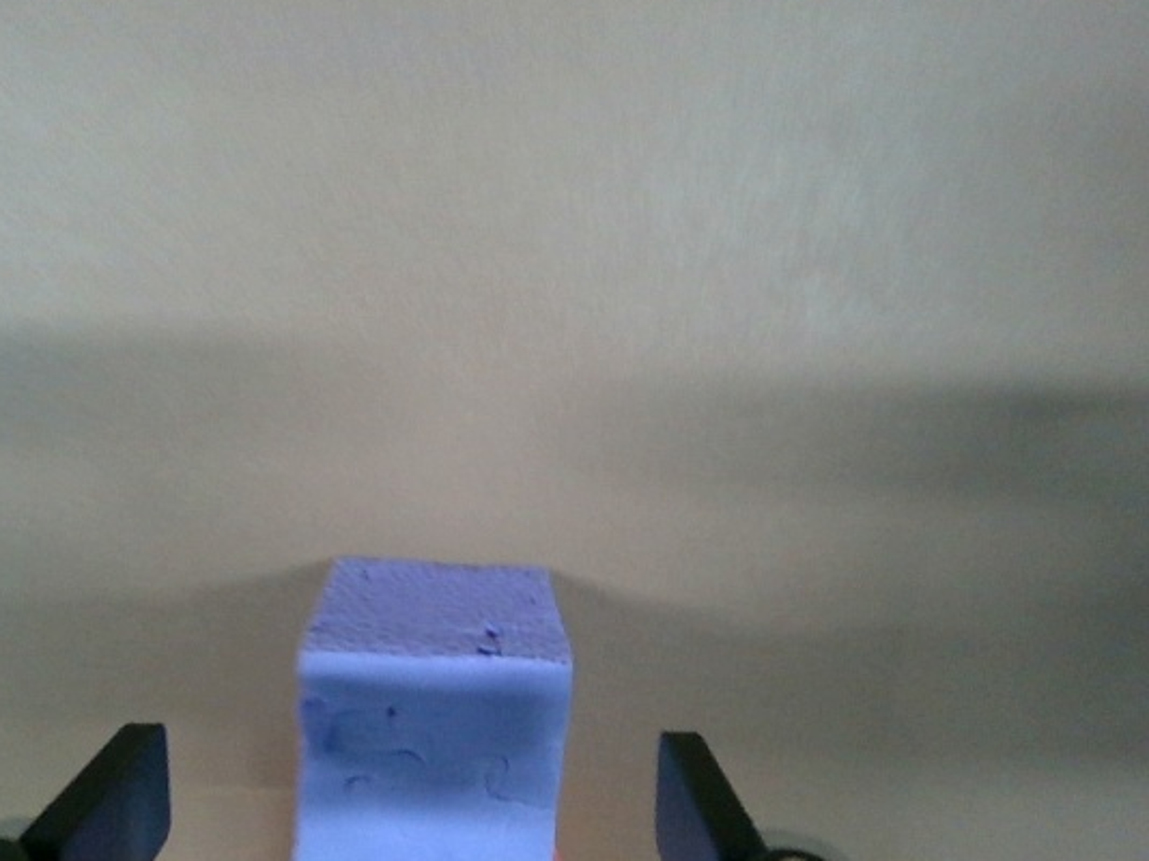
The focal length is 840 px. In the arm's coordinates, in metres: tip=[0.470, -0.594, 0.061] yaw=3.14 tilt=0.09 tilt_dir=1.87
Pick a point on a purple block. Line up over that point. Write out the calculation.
Purple block: at (431, 735)
Going straight down, the gripper lands at: (415, 760)
Offset right in the image ≈ 0.003 m
Offset up in the image ≈ 0.005 m
Image right, in the arm's axes = (cos(yaw), sin(yaw)) = (cos(3.14), sin(3.14)) = (-1.000, 0.002)
Image up, in the arm's axes = (-sin(yaw), cos(yaw)) = (-0.002, -1.000)
Move = offset right × image right + offset up × image up = 0.003 × (-1.000, 0.002) + 0.005 × (-0.002, -1.000) = (-0.003, -0.005) m
New position = tip + move = (0.470, -0.594) + (-0.003, -0.005) = (0.467, -0.599) m
Distance to move = √((-0.003)² + (-0.005)²) = 0.006 m
Lined up before the move (within 0.02 m)? 0.006 < 0.02, so yes
